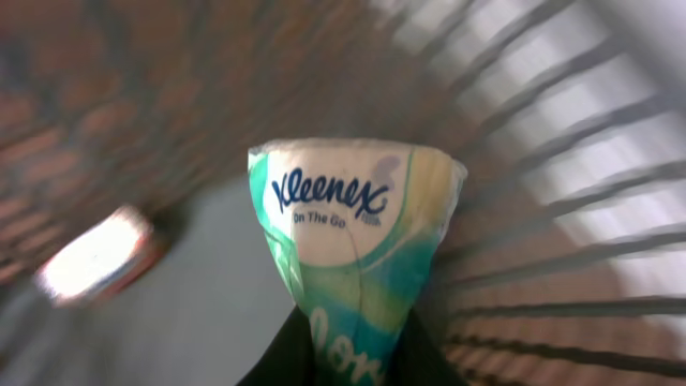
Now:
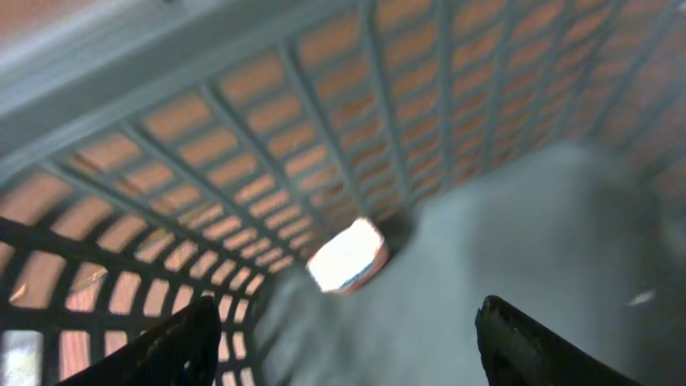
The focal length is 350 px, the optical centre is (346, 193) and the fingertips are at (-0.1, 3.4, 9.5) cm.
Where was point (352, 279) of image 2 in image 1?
[108, 279]
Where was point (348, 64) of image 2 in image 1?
[75, 37]
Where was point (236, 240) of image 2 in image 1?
out of view
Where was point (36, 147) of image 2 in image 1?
out of view
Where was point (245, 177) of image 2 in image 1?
out of view
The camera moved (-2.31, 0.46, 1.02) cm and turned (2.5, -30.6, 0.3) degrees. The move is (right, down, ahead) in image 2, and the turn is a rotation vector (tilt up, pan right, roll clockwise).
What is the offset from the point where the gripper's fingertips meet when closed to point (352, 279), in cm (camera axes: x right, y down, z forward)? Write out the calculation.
In image 1: (108, 279)
Lens distortion: small, but the point shifts too little to triangulate reliably
Estimated depth ≈ 24.6 cm
Right of the camera = (x - centre x) × depth / focal length = (352 - 346) × 24.6 / 350 = 0.4 cm
Down from the camera = (y - centre y) × depth / focal length = (279 - 193) × 24.6 / 350 = 6.0 cm
From the fingertips = (right, down, depth) - fingertips = (0.4, 6.0, 24.6) - (-0.1, 3.4, 9.5) = (0.5, 2.6, 15.1) cm
Between the fingers? no
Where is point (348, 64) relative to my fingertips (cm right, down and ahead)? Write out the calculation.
In image 1: (75, 37)
Lens distortion: too large to triangulate
Estimated depth ≈ 16.1 cm
Right of the camera = (x - centre x) × depth / focal length = (348 - 346) × 16.1 / 350 = 0.1 cm
Down from the camera = (y - centre y) × depth / focal length = (64 - 193) × 16.1 / 350 = -5.9 cm
From the fingertips = (right, down, depth) - fingertips = (0.1, -5.9, 16.1) - (-0.1, 3.4, 9.5) = (0.2, -9.3, 6.6) cm
Between the fingers? no
